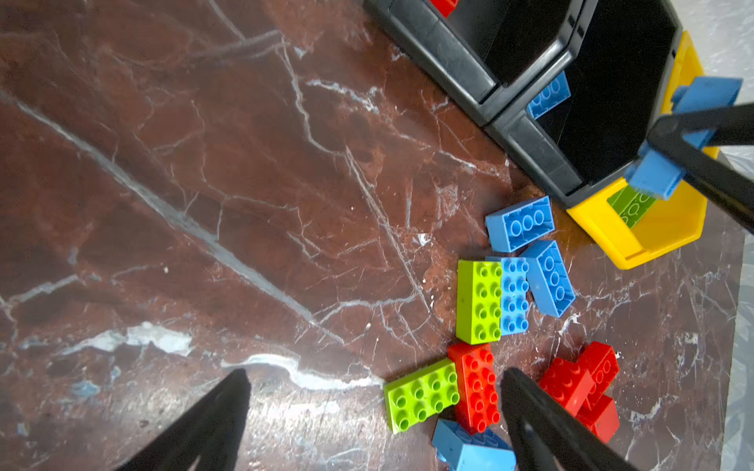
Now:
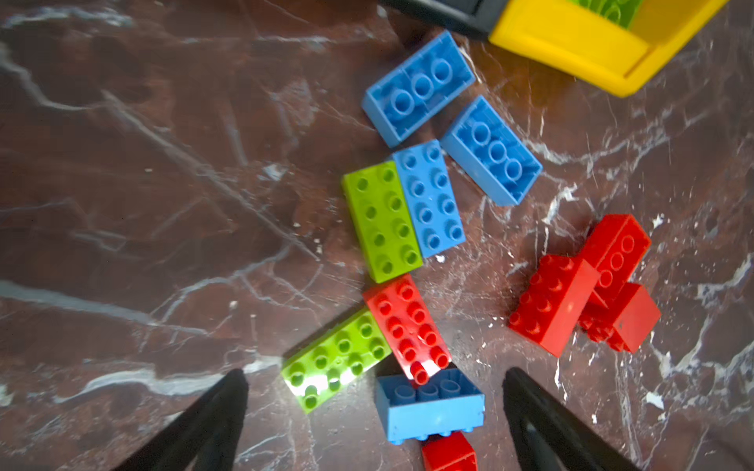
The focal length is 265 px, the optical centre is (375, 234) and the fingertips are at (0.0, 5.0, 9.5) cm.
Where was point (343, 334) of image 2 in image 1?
[436, 375]
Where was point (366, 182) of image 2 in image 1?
[486, 271]
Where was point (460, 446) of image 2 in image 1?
out of view
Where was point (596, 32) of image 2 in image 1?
[620, 229]
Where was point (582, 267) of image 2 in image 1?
[586, 375]
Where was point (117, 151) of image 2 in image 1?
[339, 188]
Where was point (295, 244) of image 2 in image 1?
[419, 295]
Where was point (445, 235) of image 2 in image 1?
[516, 324]
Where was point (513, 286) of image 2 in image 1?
[533, 374]
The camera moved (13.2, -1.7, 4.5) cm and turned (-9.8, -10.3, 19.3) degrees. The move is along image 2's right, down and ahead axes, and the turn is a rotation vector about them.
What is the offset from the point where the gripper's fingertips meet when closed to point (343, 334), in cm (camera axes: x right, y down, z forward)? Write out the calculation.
In image 1: (436, 375)
Lens distortion: small
Without the rotation = (436, 375) rotated by (9.8, 10.3, -19.3) degrees = (519, 294)
Disparity in x = 519 - 343 = 176 px
Pixels from centre = 519 - 375 = 144 px
Depth = (focal length · move right - pixels from centre · move ahead) / disparity = (265 · 13.2 - 144 · 4.5) / 176 = (3498 - 648) / 176 = 2850 / 176 = 16.2 cm
Right of the camera ≈ -1.9 cm
Down from the camera ≈ 5.8 cm
From the fingertips = (right, down, depth) - fingertips = (-1.9, 5.8, 16.2) - (0.0, 5.0, 9.5) = (-1.9, 0.8, 6.7) cm
If I closed now, would that point be between the fingertips? no
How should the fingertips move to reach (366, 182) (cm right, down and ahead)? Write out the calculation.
In image 1: (486, 271)
Lens distortion: small
Without the rotation = (486, 271) rotated by (9.8, 10.3, -19.3) degrees = (546, 176)
Disparity in x = 546 - 366 = 180 px
Pixels from centre = 546 - 375 = 171 px
Depth = (focal length · move right - pixels from centre · move ahead) / disparity = (265 · 13.2 - 171 · 4.5) / 180 = (3498 - 769.5) / 180 = 2728.5 / 180 = 15.2 cm
Right of the camera ≈ -0.5 cm
Down from the camera ≈ -2.8 cm
From the fingertips = (right, down, depth) - fingertips = (-0.5, -2.8, 15.2) - (0.0, 5.0, 9.5) = (-0.5, -7.8, 5.7) cm
If I closed now, would that point be between the fingertips? no
